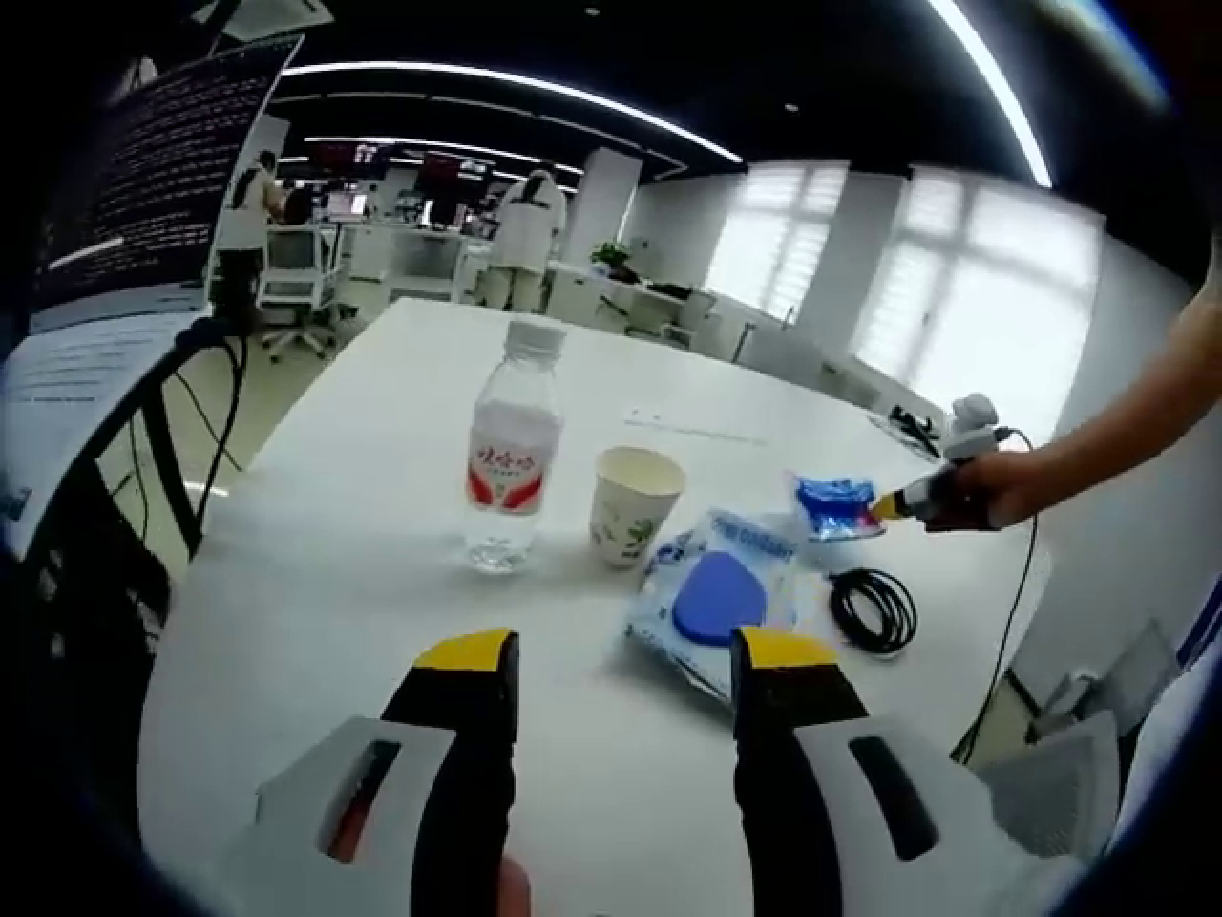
Prompt: Where in 3D space is the wipes packet, relative to the camera? Use the camera axes x right, y down, z forward and give the answer in inches.
Response: 3.0, 4.5, 12.2

Prompt: so where's the paper cup relative to the camera? x, y, z please, in inches, axes x right, y down, z forward.
Response: 0.3, 1.4, 11.2

